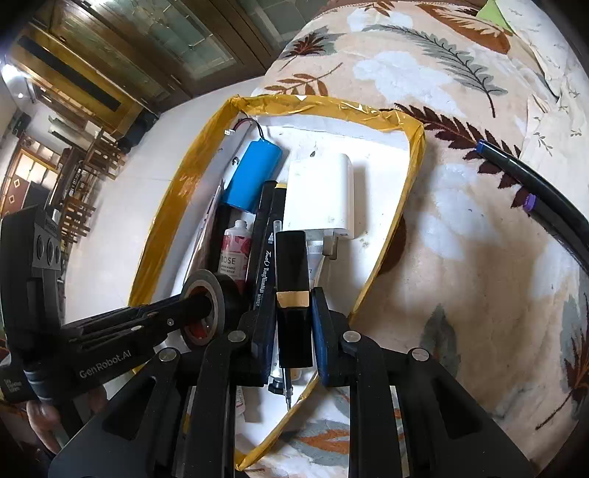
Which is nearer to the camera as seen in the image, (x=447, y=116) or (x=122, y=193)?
(x=447, y=116)

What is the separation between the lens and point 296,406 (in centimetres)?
10.8

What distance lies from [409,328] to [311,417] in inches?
3.85

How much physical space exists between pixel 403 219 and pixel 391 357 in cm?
10.4

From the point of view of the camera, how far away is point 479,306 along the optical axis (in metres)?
0.11

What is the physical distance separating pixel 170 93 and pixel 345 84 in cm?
208.9

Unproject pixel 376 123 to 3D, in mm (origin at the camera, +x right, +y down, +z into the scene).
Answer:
(61, -85, 142)

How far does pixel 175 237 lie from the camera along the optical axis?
208 mm

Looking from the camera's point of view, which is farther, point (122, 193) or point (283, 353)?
point (122, 193)

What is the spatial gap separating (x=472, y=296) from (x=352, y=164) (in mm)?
126

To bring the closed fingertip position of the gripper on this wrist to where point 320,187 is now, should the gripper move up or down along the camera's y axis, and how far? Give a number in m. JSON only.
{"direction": "up", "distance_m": 0.072}

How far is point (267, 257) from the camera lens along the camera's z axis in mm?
153

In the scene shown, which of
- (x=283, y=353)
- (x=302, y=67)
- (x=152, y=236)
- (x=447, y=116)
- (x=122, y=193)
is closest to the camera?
(x=283, y=353)

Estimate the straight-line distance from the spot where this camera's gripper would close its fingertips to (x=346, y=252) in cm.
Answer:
5.3

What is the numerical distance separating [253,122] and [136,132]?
2.58m

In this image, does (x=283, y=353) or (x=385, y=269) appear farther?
(x=385, y=269)

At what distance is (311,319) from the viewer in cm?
10.7

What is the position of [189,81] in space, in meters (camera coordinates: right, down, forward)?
(-0.813, -1.254, 1.324)

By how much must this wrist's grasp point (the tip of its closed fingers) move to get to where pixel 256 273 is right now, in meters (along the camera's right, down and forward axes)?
(-0.027, -0.013, 0.030)

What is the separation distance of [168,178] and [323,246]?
4.691 feet

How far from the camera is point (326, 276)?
15.6 cm

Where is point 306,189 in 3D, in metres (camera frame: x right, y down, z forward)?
(0.009, -0.035, 0.152)

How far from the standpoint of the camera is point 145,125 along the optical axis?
6.153 ft

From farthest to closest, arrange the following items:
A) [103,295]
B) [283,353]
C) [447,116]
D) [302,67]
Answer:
1. [103,295]
2. [302,67]
3. [447,116]
4. [283,353]

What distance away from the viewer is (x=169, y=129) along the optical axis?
60.93 inches

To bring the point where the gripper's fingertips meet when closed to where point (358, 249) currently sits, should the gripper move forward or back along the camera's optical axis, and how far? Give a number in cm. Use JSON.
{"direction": "forward", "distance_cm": 2.2}

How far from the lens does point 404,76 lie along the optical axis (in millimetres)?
168
